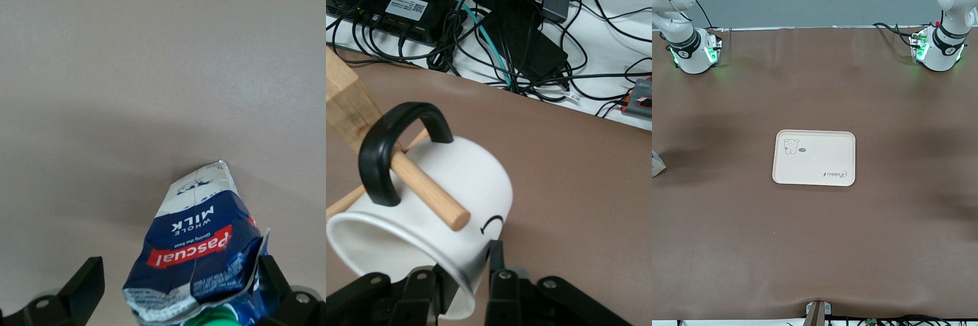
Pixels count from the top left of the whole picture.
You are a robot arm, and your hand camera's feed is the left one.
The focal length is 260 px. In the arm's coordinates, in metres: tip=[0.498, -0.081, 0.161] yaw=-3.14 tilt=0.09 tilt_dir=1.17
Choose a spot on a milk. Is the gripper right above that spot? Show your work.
Milk: at (197, 231)
Spot straight below the gripper: (181, 259)
Gap right in the picture ~ 0.009 m
Gap up in the picture ~ 0.011 m
Picture right, in the arm's axes = (cos(yaw), sin(yaw)) = (cos(-3.14), sin(-3.14)) = (-1.000, -0.002)
Picture up, in the arm's axes = (-sin(yaw), cos(yaw)) = (0.002, -1.000)
Move = gap right * picture right + gap up * picture up = 0.009 * (-1.000, -0.002) + 0.011 * (0.002, -1.000) = (-0.009, -0.011) m
New position = tip + move = (0.498, -0.081) + (-0.009, -0.011) = (0.489, -0.092) m
Distance to move = sqrt((-0.009)**2 + (-0.011)**2) = 0.014 m
Lined up (within 0.02 m)? 0.014 < 0.02, so yes
